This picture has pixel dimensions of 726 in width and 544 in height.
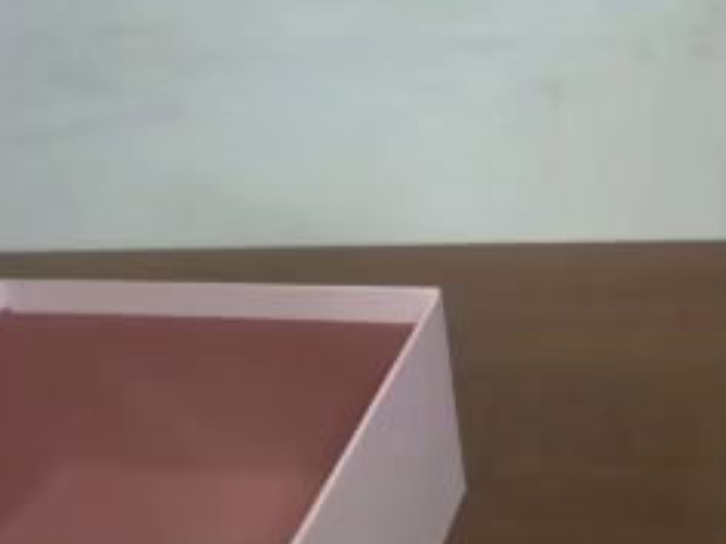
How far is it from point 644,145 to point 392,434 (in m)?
0.319

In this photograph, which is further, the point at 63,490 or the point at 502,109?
the point at 502,109

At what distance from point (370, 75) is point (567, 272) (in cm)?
16.8

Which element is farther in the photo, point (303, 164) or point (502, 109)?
point (303, 164)

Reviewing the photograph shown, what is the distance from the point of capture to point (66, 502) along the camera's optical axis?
447 millimetres

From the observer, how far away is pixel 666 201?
59.4 cm

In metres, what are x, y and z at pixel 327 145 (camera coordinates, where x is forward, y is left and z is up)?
(0.645, 0.020, 0.079)

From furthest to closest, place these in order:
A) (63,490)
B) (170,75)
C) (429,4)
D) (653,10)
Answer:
(170,75) → (429,4) → (653,10) → (63,490)

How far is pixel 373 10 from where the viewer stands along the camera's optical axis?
59.8 centimetres

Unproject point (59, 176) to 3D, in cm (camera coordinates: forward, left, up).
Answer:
(71.2, 20.0, 6.3)

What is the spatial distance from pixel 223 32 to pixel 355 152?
10.5cm

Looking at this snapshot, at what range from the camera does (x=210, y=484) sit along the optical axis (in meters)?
0.439

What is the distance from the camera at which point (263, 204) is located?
2.221 ft

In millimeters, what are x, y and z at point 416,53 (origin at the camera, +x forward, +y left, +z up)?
(601, -34, 128)

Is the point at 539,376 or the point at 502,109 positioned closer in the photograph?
the point at 539,376

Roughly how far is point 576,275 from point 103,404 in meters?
0.274

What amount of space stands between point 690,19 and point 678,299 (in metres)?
0.156

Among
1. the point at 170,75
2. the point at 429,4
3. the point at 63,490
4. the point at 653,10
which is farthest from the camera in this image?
the point at 170,75

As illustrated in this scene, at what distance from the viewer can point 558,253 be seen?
2.004 ft

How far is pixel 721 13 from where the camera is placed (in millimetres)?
539

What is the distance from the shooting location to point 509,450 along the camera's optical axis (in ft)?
1.405

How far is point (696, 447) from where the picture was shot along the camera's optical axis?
0.408 meters

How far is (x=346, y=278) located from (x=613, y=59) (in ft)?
0.675
